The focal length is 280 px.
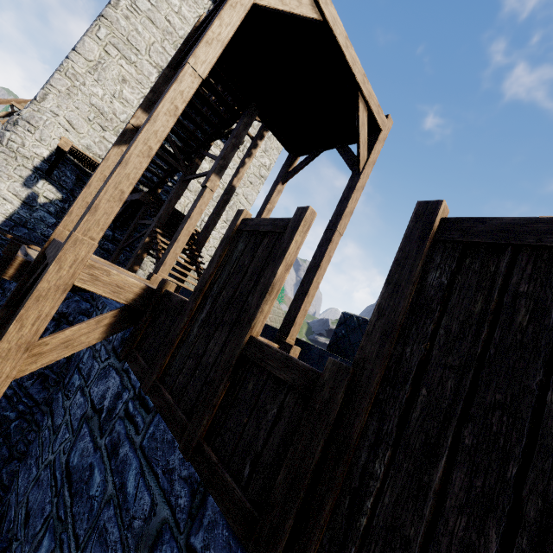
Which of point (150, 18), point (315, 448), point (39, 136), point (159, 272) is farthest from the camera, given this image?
point (150, 18)

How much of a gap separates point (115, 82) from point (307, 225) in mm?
13463

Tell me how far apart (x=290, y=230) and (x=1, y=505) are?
591 centimetres

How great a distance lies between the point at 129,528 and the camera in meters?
2.20

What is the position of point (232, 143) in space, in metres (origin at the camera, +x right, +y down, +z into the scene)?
(-1.15, -3.51, 7.31)

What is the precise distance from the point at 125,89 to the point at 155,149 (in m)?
11.3

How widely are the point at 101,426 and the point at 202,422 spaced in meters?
1.99

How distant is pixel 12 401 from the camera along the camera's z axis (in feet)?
16.2

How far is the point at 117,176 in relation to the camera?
3.24m

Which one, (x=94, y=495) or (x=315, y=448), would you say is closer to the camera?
(x=315, y=448)

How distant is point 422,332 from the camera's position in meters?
1.42

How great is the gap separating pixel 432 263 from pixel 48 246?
6.13 metres

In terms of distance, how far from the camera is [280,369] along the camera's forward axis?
6.12 ft

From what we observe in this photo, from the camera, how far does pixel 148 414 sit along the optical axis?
2.73 m

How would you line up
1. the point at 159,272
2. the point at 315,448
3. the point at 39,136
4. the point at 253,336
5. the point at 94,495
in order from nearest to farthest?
1. the point at 315,448
2. the point at 253,336
3. the point at 94,495
4. the point at 159,272
5. the point at 39,136

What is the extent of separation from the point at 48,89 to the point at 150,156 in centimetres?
1093

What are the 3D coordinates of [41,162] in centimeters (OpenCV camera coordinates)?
(-833, -406, 981)

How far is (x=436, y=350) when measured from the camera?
1.34 m

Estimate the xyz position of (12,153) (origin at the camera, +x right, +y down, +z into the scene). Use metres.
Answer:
(-8.99, -4.20, 9.42)

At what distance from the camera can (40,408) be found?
4.74 meters

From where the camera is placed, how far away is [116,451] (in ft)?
9.19

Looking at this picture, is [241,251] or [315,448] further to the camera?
[241,251]

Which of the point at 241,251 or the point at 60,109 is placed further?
the point at 60,109
